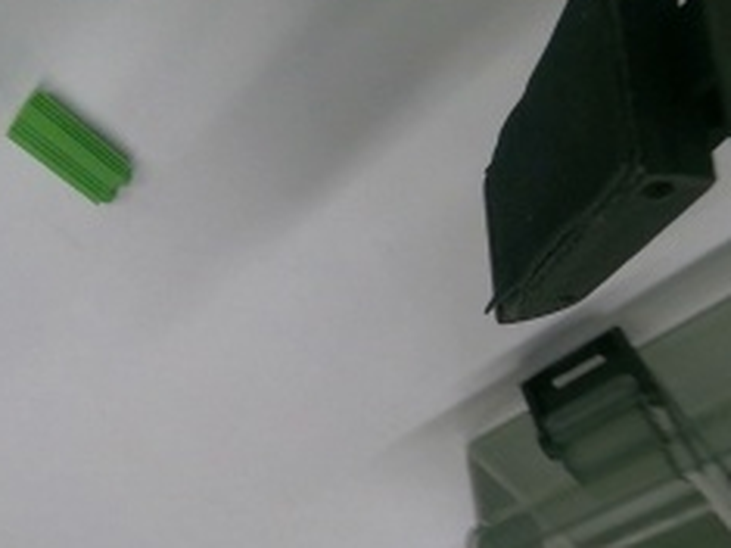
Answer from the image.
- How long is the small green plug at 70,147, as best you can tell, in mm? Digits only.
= 25
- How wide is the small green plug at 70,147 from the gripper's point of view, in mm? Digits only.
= 12
